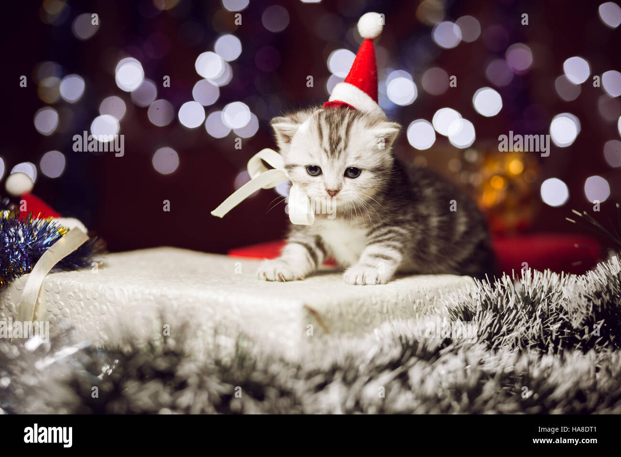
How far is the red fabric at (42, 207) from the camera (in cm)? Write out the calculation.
Edges: (19, 212), (60, 215)
True span ≈ 2.7 cm
Apparent span = √((60 − 19)² + (215 − 212)²) = 41 px
Focal length ≈ 630 px
Depth = focal length × true span / apparent span = 630 × 2.7 / 41 = 41.5 cm
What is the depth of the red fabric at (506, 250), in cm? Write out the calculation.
Edges: (230, 255), (603, 255)
True span ≈ 34.8 cm
Apparent span = 603 − 230 = 373 px
Depth = focal length × true span / apparent span = 630 × 34.8 / 373 = 58.8 cm
